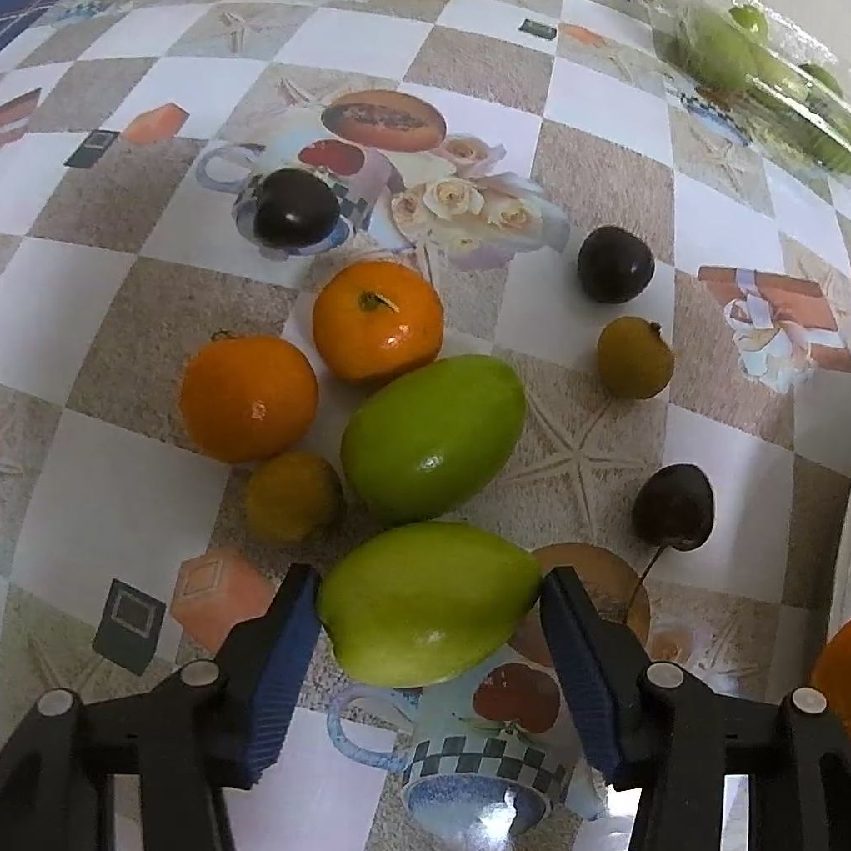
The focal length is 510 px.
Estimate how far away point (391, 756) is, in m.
0.126
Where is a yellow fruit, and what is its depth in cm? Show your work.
Location: (293, 494)
Edge pixels: (271, 459), (309, 534)
Size in pixels = sqrt((309 - 271)^2 + (534 - 459)^2) = 84 px
Actual size: about 2.1 cm
Distance from the camera = focal length * actual size / size in pixels = 510 * 2.1 / 84 = 12.8 cm
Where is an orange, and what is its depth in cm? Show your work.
Location: (247, 392)
Edge pixels: (248, 336), (248, 460)
Size in pixels = 460 - 336 = 124 px
Actual size: about 3.1 cm
Distance from the camera = focal length * actual size / size in pixels = 510 * 3.1 / 124 = 12.8 cm
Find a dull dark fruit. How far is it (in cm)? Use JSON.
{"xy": [613, 257], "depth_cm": 15.7}
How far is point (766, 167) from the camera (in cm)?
21.6
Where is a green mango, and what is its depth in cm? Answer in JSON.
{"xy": [418, 603], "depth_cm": 10.3}
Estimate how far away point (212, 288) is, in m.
0.157
